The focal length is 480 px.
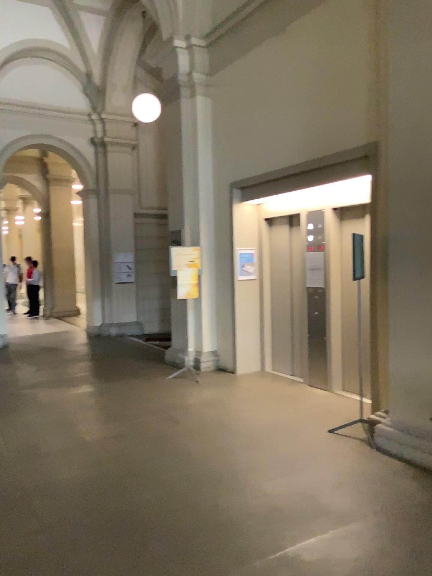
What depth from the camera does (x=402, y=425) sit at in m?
3.79

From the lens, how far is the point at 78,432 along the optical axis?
4.44m

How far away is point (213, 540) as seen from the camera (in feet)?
8.94

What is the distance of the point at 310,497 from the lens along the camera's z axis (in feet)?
10.4

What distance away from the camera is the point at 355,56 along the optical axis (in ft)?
15.4

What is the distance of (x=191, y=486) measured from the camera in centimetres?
337

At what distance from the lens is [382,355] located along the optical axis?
4.09 m

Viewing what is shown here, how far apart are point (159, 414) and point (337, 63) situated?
4.03 metres

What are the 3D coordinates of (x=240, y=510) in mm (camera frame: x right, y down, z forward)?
(163, 1453, 3025)

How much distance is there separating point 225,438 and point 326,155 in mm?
2965

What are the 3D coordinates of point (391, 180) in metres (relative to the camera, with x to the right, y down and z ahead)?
(1.43, -0.83, 3.87)

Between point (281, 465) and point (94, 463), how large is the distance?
57.6 inches

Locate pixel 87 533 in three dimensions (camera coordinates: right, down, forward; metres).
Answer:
(-0.75, 1.48, 2.81)

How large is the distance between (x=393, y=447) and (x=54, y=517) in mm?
2538

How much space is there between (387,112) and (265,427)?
2.97 m

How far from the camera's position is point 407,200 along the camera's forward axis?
12.1 ft

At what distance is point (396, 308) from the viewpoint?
3.86m
